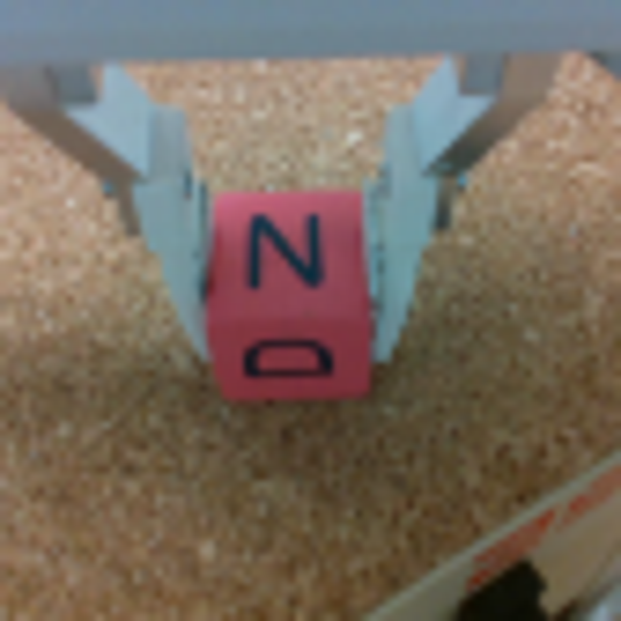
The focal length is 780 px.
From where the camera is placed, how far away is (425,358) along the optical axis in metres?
0.18

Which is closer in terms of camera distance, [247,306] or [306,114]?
[247,306]

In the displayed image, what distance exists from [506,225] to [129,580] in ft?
0.41

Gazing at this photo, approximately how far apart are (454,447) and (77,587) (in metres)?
0.08

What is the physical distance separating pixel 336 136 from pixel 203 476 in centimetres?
10.4

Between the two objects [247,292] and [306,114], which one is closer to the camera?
[247,292]

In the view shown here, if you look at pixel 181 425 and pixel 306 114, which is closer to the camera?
pixel 181 425

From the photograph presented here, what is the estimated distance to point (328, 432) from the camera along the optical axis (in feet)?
0.57

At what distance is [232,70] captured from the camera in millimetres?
236

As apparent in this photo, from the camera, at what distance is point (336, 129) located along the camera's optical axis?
0.725 ft

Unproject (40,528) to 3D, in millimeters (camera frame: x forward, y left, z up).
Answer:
(164, 58, -45)

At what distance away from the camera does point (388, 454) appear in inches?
6.75

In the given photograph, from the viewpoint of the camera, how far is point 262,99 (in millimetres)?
229

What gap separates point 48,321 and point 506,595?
134 millimetres

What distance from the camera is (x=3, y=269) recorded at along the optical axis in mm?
198

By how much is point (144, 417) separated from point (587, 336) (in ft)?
0.35

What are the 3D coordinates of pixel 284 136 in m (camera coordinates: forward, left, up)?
(0.220, 0.009, 0.050)

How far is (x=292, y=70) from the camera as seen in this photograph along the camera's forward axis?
236 mm

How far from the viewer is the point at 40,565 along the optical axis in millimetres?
160

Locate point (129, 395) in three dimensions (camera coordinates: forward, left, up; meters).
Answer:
(0.179, 0.043, -0.019)

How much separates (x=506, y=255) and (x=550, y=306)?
0.69 inches
